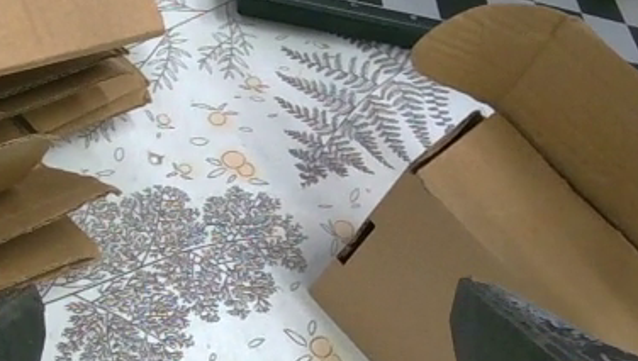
What's the depth to the box @ (569,217)? (Unit: centimetres) Return JSON.

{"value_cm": 25.6}

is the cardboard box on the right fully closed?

no, its flap is standing open.

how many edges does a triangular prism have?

nine edges

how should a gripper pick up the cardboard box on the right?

grip it gently by a firm side wall rather than the loose flap, so the cardboard doesn't bend or tear.

is the camera less than 20 cm away from the spot at pixel (173,43)
Return JSON.

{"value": false}

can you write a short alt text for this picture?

brown cardboard with open flaps sits on a white surface printed with ferns, leafy sprigs and small orange fruits.

